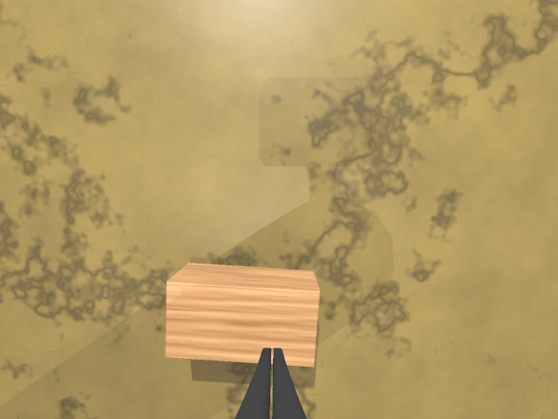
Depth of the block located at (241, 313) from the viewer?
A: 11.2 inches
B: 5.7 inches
B
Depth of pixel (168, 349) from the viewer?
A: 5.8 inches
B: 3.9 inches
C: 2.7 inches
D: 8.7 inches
A
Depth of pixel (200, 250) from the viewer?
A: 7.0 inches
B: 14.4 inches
A
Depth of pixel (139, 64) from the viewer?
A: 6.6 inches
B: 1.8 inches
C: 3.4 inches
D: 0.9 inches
A
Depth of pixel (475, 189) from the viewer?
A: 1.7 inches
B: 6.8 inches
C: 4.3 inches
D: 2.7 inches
B
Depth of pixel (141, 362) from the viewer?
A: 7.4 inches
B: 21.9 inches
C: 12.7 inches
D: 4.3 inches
A
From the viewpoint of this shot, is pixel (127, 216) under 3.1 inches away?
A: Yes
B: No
B
